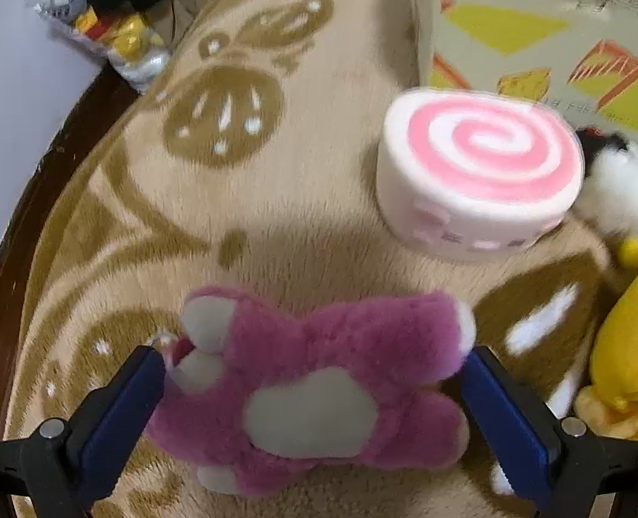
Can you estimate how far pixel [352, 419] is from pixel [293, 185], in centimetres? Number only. 12.3
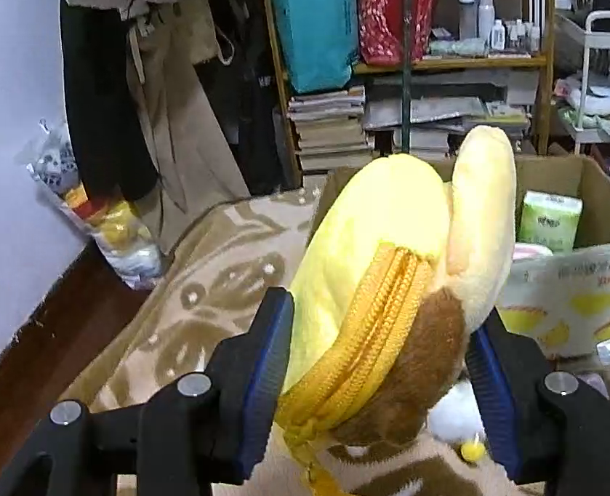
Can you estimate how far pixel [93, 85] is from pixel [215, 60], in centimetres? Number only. 34.7
